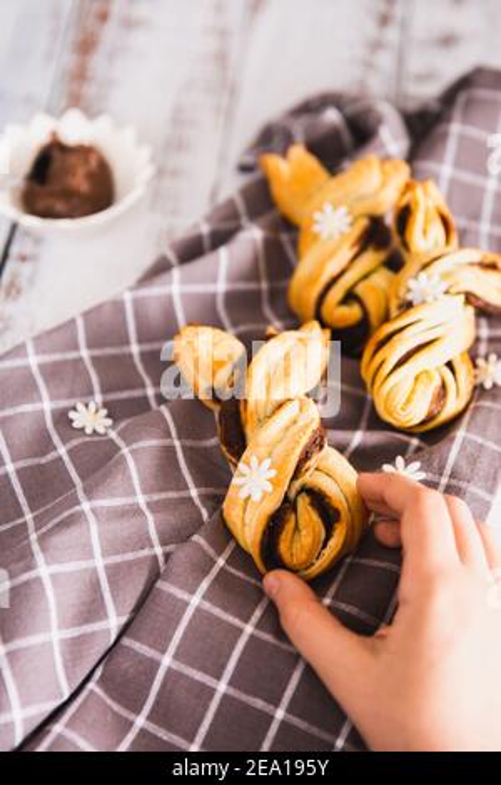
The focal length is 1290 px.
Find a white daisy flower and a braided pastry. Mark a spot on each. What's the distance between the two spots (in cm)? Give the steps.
White daisy flower: at (254, 478), depth ≈ 56.4 cm
Braided pastry: at (278, 451), depth ≈ 56.3 cm
Gap across the image ≈ 1.6 cm
Depth gap = 56.4 - 56.3 = 0.1 cm
Total distance = sqrt(gap across the image^2 + depth gap^2) = sqrt(1.6^2 + 0.1^2) = 1.6 cm
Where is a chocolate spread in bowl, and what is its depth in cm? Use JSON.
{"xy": [67, 181], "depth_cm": 69.7}
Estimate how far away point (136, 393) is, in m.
0.651
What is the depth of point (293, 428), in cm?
56.6
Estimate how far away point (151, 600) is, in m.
0.577
